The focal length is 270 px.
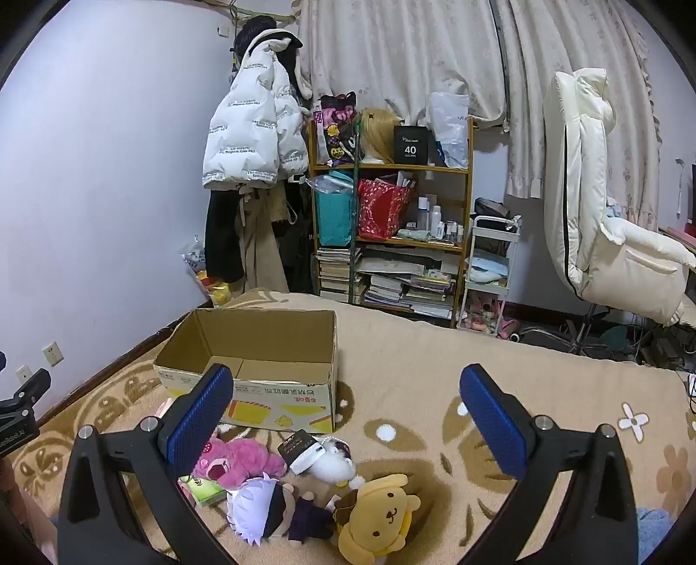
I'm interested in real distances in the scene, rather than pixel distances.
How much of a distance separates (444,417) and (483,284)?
82.1 centimetres

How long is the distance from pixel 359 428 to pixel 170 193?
131.2cm

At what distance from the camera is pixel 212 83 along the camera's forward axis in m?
1.031

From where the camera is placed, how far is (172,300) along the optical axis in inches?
46.47

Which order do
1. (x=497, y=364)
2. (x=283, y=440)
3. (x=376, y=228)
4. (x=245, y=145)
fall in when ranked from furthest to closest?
(x=376, y=228), (x=245, y=145), (x=497, y=364), (x=283, y=440)

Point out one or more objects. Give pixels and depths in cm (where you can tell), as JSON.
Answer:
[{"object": "small white plush toy", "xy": [333, 465], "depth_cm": 24.9}, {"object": "magenta plush bear", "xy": [237, 463], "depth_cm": 22.9}, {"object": "yellow floppy-eared plush dog", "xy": [383, 520]}]

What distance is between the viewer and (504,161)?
102.5cm

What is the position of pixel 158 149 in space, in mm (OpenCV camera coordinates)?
(-899, -658, 912)

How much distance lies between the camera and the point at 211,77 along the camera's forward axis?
100.6 cm

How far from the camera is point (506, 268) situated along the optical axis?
1.017 metres

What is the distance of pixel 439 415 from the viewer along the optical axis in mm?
348

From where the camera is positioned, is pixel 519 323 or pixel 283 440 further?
pixel 519 323

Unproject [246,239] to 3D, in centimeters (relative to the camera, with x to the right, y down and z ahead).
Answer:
(-47.2, -23.0, 118.8)

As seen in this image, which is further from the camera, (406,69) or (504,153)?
(504,153)

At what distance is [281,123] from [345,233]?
55.5cm

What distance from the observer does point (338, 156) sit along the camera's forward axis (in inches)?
42.19

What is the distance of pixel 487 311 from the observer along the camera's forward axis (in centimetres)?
119.2

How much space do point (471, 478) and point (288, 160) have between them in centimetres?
114.3
